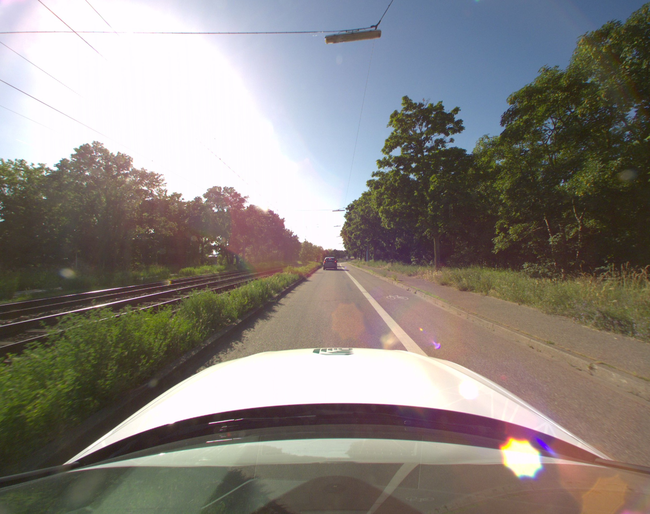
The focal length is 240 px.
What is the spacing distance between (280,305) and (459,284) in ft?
24.2

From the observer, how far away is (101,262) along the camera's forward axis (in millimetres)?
25338

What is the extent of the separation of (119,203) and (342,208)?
79.3 ft

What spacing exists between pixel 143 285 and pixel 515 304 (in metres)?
14.9

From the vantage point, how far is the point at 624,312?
4632 millimetres

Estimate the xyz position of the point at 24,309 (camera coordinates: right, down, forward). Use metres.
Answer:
(-8.42, 1.47, 6.72)

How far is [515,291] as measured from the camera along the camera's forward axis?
24.6ft

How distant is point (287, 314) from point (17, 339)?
15.7 feet

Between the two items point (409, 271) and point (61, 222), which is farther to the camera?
point (61, 222)

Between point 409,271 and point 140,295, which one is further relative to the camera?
point 409,271

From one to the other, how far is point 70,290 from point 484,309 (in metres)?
14.7

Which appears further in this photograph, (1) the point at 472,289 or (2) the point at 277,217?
(2) the point at 277,217

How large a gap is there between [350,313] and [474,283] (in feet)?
18.9

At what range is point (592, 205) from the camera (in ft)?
29.0

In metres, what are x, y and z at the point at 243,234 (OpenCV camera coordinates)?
(-13.76, -3.28, 38.73)

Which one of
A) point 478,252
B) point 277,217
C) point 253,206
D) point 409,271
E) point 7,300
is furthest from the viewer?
point 277,217

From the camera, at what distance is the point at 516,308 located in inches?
259

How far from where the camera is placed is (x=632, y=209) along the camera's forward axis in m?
8.26

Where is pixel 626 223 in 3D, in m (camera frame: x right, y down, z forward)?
(20.00, -2.13, 16.39)

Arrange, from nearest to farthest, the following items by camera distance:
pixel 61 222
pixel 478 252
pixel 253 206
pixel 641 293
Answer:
pixel 641 293
pixel 478 252
pixel 61 222
pixel 253 206

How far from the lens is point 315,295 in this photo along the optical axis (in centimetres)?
957

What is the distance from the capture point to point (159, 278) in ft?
47.3

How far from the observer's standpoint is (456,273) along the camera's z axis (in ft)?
36.8
